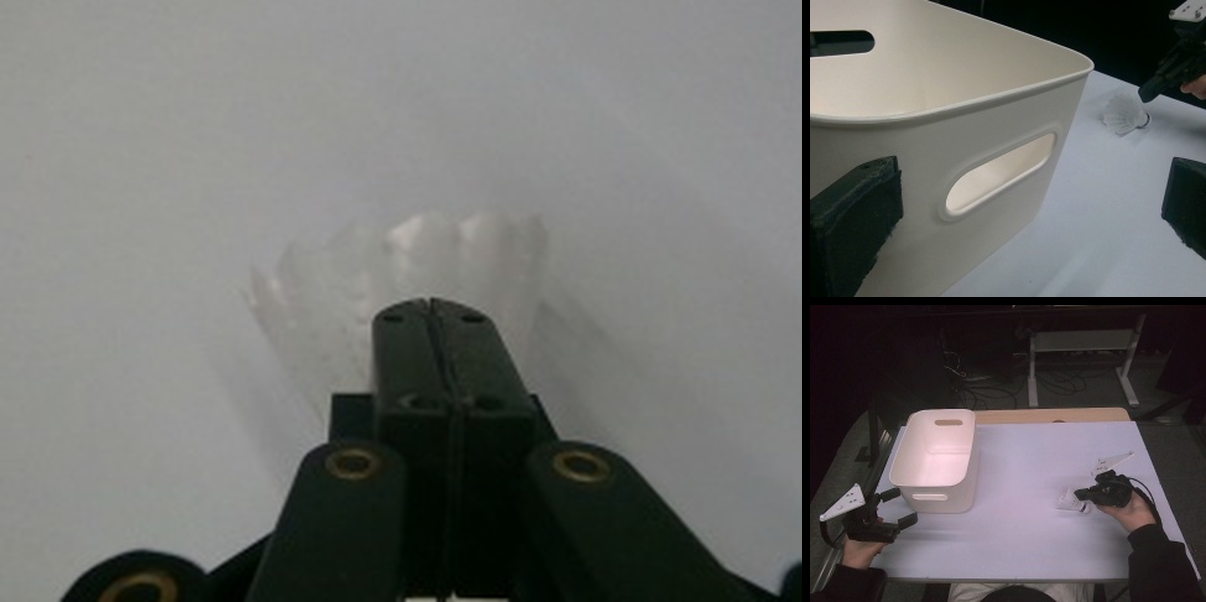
Which one is more in the foreground, the feathered skirt at <323, 292> or the point at <234, 8>?
=> The feathered skirt at <323, 292>
How far is the point at <505, 578> from the point at <456, 60>? Report lengths in inches.
=> Approximately 7 in
Is the camera more than 3 in away from the point at <166, 476>?
=> Yes
Can you tell me whether the point at <505, 578> or the point at <279, 91> is closer to the camera?
=> The point at <505, 578>
